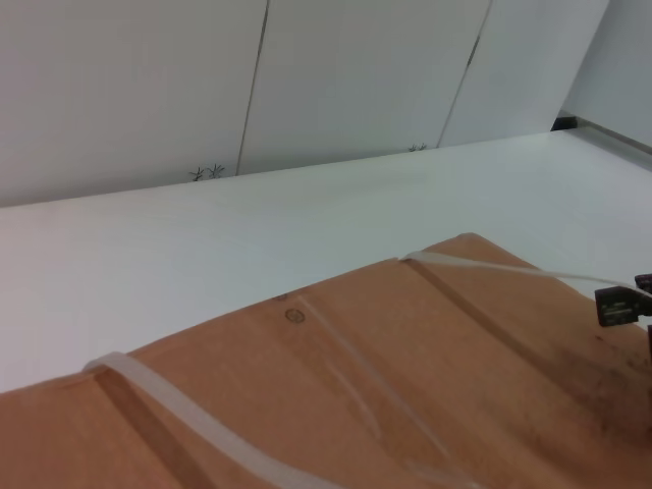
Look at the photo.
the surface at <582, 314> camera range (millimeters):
671
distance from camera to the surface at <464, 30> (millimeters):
935
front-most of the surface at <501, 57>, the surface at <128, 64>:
surface at <128, 64>
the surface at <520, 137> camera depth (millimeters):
1230
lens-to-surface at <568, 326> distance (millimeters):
642
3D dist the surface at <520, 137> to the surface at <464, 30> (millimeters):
361
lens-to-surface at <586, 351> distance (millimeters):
610
